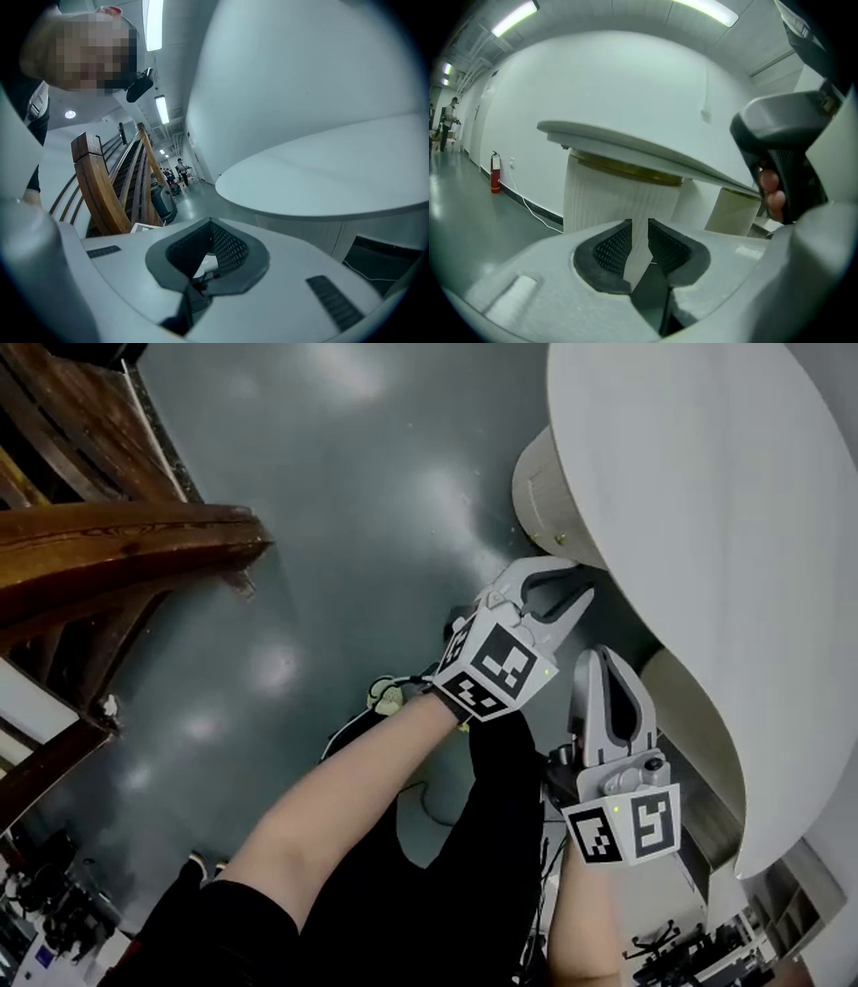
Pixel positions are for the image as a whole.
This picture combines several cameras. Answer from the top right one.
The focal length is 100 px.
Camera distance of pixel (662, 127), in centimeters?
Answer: approximately 71.6 centimeters
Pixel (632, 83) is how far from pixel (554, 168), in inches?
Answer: approximately 36.6 inches
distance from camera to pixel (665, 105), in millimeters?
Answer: approximately 699 millimeters
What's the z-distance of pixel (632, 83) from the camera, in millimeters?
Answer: approximately 648 millimeters
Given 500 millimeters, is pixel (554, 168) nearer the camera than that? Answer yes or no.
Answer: no
